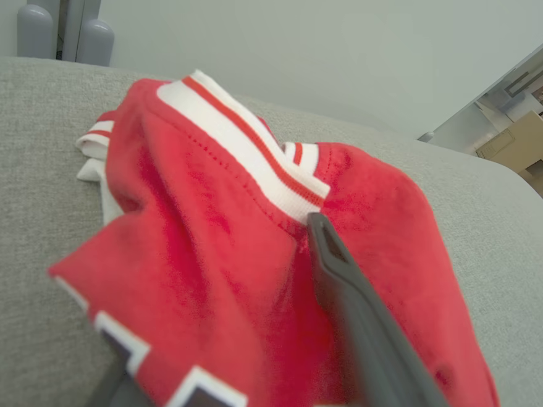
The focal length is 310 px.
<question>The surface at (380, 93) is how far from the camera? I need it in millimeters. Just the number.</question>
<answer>722</answer>
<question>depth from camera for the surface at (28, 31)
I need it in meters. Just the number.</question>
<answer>0.350</answer>
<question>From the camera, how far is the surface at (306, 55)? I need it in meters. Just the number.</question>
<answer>0.556</answer>
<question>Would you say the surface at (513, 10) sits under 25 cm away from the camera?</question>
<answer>no</answer>
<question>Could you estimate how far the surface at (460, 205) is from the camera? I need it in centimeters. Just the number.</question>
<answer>34.7</answer>
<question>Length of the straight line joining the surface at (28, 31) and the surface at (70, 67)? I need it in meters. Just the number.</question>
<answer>0.274</answer>
